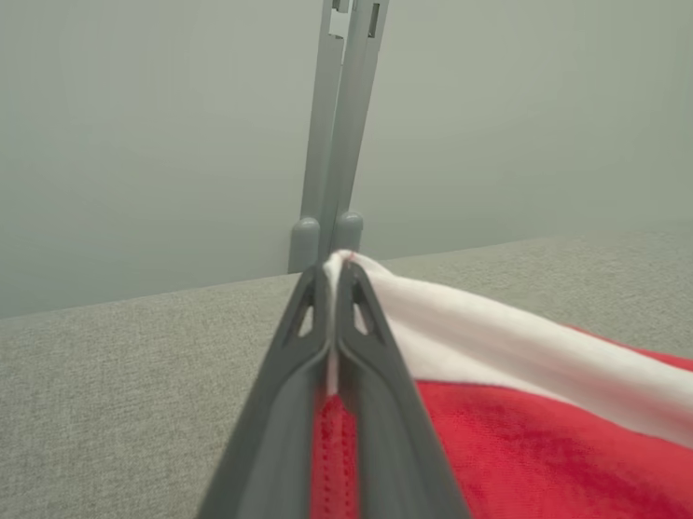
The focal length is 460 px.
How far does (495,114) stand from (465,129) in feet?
0.161

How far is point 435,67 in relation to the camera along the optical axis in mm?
559

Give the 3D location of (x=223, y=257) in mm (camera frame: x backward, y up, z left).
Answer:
(-578, 3, 159)

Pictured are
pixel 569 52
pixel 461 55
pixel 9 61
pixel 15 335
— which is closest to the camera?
pixel 15 335

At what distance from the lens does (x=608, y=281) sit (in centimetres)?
35.1

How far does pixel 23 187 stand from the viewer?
1.398 feet

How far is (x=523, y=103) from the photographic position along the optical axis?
651 millimetres

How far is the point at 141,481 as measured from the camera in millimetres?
164

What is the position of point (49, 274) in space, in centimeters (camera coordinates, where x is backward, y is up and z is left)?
(-48.7, -1.7, 33.4)

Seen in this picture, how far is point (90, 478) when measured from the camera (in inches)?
6.33

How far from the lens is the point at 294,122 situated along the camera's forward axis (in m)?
0.518

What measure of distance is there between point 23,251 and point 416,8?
0.507m

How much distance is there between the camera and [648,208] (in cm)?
93.7

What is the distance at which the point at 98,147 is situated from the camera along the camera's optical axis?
1.434 feet

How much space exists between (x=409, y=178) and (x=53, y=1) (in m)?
0.452

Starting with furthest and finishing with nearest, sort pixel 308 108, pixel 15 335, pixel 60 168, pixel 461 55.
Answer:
pixel 461 55 > pixel 308 108 > pixel 60 168 > pixel 15 335

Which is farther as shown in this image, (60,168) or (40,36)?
(60,168)

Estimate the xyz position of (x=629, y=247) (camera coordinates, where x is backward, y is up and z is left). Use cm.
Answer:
(-42.0, 1.1, -25.3)

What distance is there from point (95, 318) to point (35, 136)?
27.2 centimetres

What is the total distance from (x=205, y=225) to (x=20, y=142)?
20.6cm

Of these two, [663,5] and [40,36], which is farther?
[663,5]

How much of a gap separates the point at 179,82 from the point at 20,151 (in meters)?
0.165
